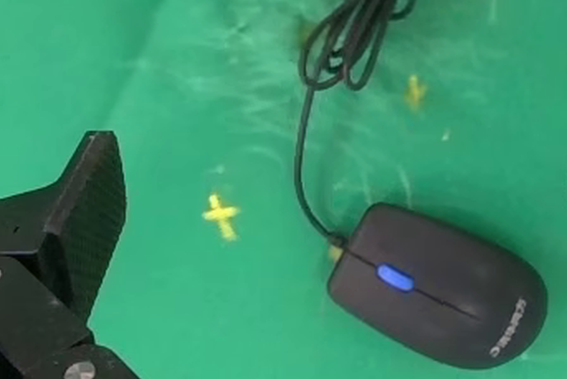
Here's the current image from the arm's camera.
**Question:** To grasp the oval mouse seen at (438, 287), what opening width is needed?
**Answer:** around 5.7 cm

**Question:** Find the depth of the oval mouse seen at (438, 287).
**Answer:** around 30.8 cm

